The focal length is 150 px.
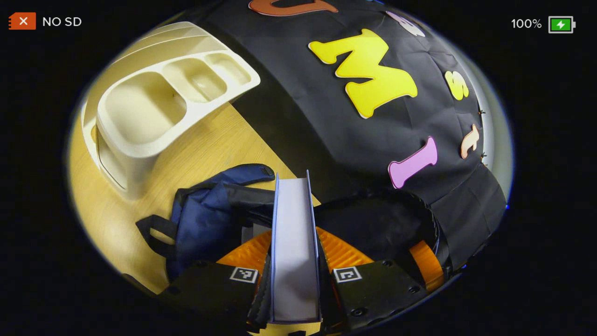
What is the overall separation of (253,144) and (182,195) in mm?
319

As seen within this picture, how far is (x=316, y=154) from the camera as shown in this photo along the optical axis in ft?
1.695

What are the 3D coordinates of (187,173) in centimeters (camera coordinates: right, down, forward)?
(-19.3, 0.7, 20.6)

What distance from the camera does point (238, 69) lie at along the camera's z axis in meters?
0.162

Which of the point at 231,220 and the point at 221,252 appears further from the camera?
the point at 231,220

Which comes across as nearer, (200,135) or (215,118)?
(200,135)

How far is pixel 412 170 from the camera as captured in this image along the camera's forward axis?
47.1 centimetres

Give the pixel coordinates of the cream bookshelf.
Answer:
(154,98)

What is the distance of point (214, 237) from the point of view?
0.166 m

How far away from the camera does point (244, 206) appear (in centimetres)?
22.6

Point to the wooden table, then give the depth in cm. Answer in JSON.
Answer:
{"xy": [214, 144], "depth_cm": 29.5}

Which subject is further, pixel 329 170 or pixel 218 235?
pixel 329 170

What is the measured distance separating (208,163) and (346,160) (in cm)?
44.4

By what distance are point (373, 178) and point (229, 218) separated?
0.527m

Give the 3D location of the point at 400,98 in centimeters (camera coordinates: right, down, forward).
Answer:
(36.1, -28.5, 36.6)

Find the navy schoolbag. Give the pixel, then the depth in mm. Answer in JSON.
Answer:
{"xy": [205, 214], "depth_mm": 170}

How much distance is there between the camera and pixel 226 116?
36.6cm

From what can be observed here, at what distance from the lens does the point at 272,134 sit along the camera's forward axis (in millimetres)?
477

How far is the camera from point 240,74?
169 millimetres

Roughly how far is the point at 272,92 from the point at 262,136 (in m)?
0.175

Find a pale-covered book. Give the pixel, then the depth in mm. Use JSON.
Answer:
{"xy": [295, 224], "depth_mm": 126}
